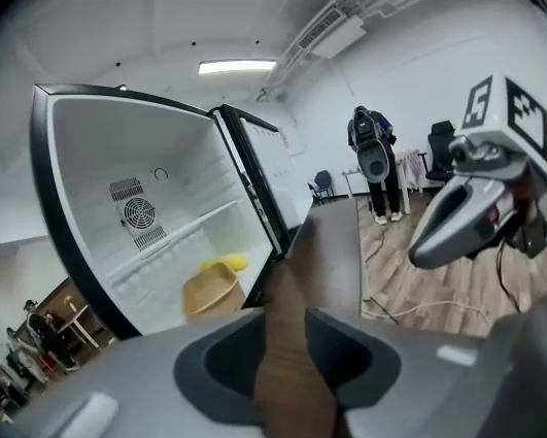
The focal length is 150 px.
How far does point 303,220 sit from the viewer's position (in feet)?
1.713

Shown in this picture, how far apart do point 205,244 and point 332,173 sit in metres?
3.652

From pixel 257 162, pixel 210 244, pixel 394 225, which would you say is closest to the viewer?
pixel 257 162

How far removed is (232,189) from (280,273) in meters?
0.281

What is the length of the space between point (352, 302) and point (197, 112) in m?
0.547

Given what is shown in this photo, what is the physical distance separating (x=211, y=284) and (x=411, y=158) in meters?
2.727

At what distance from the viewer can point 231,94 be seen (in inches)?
115.64

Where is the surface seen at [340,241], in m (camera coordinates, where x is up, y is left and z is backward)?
(-0.067, -0.203, -0.443)

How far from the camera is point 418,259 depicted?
106 mm

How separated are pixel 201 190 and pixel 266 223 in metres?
0.232

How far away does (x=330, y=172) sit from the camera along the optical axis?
11.742 ft

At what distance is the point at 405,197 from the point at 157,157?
8.109 feet

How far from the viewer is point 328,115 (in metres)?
3.050

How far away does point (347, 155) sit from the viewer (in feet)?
10.098

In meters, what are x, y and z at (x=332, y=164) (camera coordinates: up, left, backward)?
(1.315, -1.373, -3.462)

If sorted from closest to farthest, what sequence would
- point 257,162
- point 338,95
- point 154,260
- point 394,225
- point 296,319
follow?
1. point 296,319
2. point 154,260
3. point 257,162
4. point 394,225
5. point 338,95

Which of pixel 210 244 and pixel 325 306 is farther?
pixel 210 244

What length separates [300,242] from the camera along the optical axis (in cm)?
55.2

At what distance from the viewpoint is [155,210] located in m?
0.381

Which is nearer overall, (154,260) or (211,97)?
(154,260)

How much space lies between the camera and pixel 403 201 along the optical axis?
186.0cm

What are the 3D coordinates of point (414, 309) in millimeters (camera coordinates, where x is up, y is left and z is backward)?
(-585, -932, -693)

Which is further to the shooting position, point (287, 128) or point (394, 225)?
point (287, 128)
